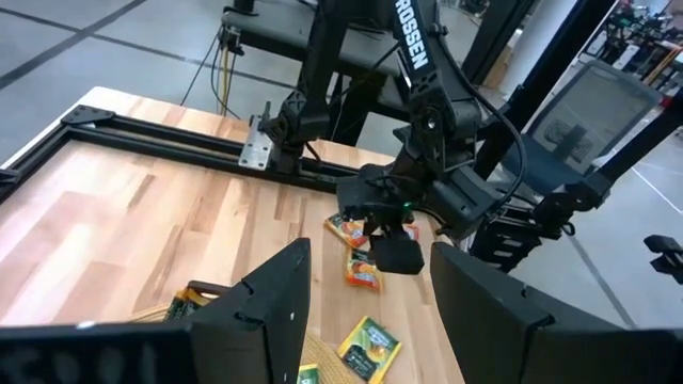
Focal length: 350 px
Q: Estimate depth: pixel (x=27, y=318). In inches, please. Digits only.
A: 14.8
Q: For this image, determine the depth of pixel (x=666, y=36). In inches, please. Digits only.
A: 165.6
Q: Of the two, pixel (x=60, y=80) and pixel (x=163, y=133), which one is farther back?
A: pixel (x=60, y=80)
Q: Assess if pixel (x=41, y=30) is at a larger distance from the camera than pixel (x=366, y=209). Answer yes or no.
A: yes
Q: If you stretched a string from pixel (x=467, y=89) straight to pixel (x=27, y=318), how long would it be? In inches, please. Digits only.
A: 21.6
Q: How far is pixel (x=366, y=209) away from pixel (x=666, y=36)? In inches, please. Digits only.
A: 227.2
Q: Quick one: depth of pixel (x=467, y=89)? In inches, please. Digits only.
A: 15.2
